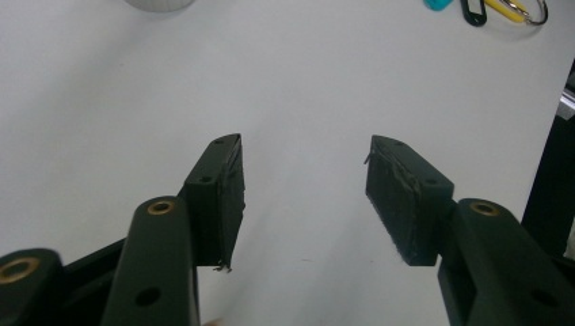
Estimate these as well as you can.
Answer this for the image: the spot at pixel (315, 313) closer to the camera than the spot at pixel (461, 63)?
Yep

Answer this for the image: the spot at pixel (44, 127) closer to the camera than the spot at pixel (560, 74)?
Yep

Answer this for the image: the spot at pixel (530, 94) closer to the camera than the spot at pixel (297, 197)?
Nope

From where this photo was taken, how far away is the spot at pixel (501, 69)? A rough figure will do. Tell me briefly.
It's 24 cm away.

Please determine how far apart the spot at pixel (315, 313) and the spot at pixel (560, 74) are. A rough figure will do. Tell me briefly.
That's roughly 28 cm.

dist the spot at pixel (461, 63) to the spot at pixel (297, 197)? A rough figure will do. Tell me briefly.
roughly 18 cm

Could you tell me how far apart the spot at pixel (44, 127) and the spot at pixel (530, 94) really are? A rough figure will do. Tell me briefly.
approx 35 cm

